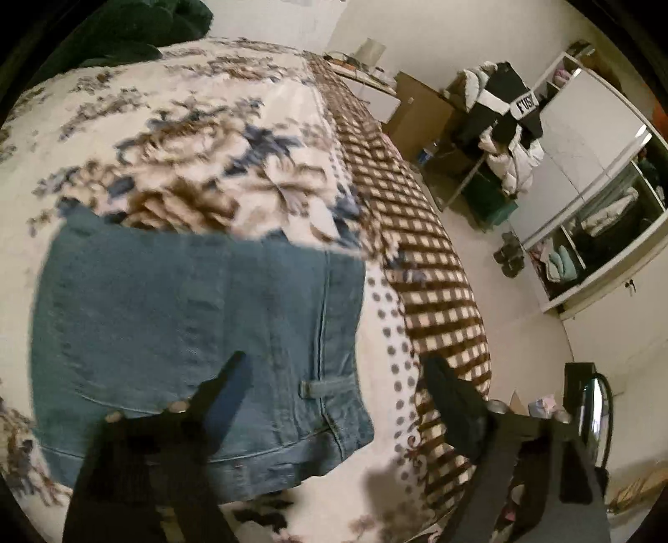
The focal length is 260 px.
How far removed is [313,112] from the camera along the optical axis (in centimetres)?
49.2

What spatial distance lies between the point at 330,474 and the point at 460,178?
2.131 m

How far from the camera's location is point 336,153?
420mm

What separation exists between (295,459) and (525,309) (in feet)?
6.367

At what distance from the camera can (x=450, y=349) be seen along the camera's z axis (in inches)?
12.52

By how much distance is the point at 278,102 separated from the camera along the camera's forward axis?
46.6 centimetres

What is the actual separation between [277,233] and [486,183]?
201.1 centimetres

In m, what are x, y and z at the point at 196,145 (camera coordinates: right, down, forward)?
(-0.208, -0.205, 0.302)

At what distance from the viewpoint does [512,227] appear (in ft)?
6.293

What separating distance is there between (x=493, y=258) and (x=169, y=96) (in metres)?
1.984

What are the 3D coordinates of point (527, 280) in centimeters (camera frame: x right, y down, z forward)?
(166.4, -2.0, 175.5)

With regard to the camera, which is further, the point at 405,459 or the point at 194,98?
the point at 194,98

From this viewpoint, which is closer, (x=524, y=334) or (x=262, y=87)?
(x=262, y=87)

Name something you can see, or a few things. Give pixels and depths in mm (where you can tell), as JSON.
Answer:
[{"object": "floral blanket", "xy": [188, 138], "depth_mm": 307}, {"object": "dark garment", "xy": [125, 29]}, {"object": "wardrobe", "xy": [593, 188]}, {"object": "clothes-laden chair", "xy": [500, 125], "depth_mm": 1032}]

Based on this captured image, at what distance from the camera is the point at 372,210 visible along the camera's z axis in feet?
1.236

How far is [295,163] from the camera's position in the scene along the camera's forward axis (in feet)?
1.176

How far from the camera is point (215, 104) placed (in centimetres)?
38.8

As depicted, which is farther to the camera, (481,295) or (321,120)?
(481,295)
